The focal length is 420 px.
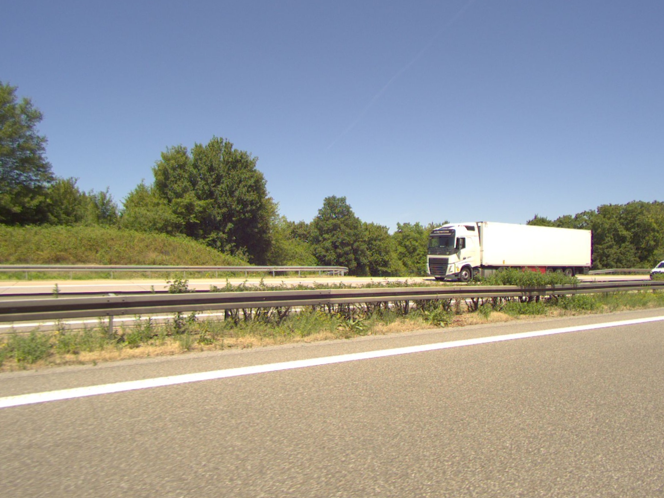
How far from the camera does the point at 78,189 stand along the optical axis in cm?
3098

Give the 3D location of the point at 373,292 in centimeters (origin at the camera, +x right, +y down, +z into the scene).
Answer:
(93, 95, 955)

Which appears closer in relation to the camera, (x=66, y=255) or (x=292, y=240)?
(x=66, y=255)

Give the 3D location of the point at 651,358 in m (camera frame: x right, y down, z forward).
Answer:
(4.74, 1.57, 6.50)

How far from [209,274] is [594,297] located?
793 inches

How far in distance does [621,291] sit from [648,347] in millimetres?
9768

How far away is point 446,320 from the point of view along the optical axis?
376 inches

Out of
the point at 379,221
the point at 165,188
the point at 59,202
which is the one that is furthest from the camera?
the point at 379,221

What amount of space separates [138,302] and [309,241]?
207 ft

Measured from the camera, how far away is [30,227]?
88.0ft

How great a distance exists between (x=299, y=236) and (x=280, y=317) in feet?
218

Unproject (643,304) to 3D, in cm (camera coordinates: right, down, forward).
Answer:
(1006, 174, 1413)

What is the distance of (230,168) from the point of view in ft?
129

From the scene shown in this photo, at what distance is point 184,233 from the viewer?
35495 millimetres

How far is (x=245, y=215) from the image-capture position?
3773 centimetres

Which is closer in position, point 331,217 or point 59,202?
point 59,202

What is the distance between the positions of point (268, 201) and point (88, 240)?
2270cm

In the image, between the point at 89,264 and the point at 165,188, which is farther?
the point at 165,188

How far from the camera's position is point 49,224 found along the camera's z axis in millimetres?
27648

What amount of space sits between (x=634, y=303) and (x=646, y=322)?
5.06 m

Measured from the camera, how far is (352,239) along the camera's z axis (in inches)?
2707

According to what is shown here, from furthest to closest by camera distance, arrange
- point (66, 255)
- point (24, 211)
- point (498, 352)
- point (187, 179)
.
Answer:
point (187, 179) > point (24, 211) > point (66, 255) > point (498, 352)

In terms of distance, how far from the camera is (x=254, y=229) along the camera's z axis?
1554 inches
